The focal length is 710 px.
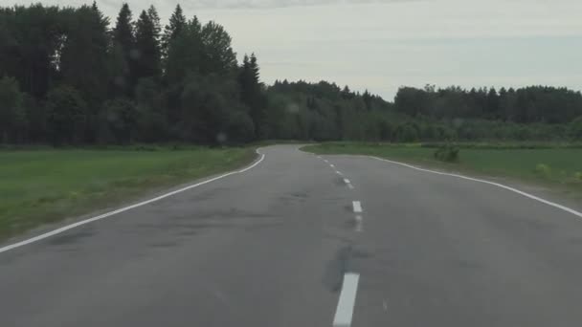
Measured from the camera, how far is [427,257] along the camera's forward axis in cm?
888

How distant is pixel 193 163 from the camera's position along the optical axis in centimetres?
3847

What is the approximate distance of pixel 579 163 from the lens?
174 feet

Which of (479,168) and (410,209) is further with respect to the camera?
(479,168)

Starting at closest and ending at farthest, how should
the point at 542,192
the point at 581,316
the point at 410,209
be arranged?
the point at 581,316 → the point at 410,209 → the point at 542,192

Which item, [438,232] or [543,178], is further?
[543,178]

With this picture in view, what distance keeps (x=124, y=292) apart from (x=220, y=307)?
121cm

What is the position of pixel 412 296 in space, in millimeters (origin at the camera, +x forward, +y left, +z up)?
(6844, -1173, -1294)

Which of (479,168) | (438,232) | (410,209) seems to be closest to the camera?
(438,232)

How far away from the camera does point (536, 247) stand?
9648mm

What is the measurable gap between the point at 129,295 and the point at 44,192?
1480 cm

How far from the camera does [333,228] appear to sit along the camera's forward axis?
38.1ft

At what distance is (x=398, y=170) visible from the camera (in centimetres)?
3061

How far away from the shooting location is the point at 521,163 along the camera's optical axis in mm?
51125

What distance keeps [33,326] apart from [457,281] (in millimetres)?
4244

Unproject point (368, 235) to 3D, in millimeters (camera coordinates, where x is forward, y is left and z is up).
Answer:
(10703, -1168, -1095)

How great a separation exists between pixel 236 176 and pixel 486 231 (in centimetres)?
1608

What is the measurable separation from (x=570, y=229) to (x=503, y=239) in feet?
5.13

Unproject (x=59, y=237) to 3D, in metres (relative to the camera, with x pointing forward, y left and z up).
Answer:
(10.49, 3.43, -1.10)

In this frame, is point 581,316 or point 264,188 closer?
point 581,316

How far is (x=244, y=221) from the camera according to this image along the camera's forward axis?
41.0 ft

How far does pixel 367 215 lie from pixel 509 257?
4.54 meters

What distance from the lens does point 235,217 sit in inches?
514
